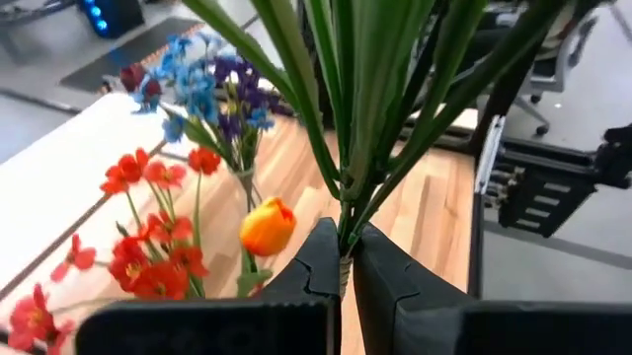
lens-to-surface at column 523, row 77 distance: 1.8 feet
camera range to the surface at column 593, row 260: 5.0 feet
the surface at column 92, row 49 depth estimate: 9.7 feet
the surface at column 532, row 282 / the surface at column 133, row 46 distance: 11.7 feet
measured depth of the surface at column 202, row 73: 1.2 feet
